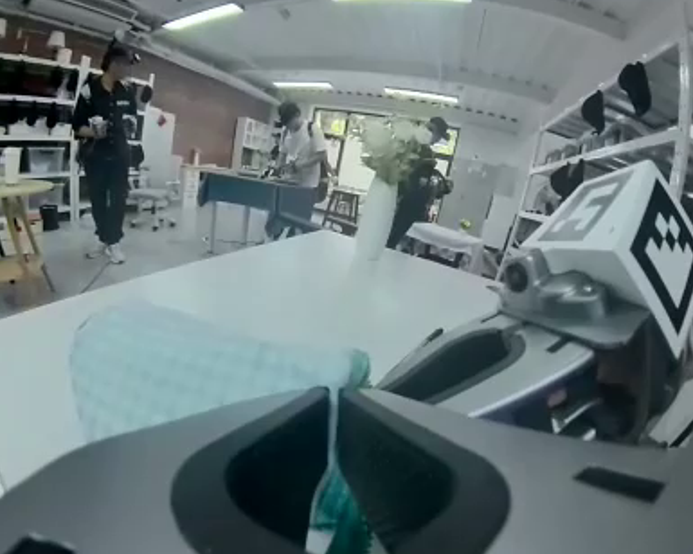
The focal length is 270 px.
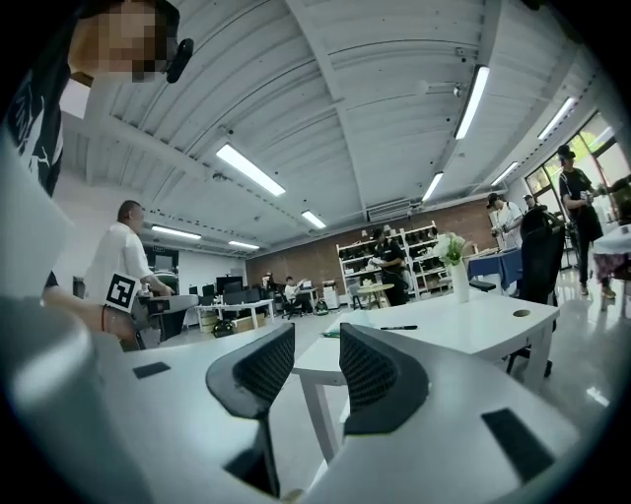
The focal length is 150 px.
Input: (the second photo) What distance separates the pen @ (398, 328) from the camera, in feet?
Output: The pen @ (398, 328) sits about 1.6 ft away.
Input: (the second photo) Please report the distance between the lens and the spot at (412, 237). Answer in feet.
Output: Roughly 12.7 ft from the viewpoint.
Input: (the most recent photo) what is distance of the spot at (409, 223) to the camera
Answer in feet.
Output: Approximately 14.1 ft.
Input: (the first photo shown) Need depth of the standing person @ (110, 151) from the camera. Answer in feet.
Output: That's 5.0 ft.
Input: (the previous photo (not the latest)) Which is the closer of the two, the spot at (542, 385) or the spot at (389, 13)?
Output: The nearer one is the spot at (542, 385).
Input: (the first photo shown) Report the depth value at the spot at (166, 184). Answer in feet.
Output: 9.0 ft, roughly.
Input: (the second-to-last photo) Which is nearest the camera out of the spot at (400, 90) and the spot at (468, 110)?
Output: The closer one is the spot at (400, 90).
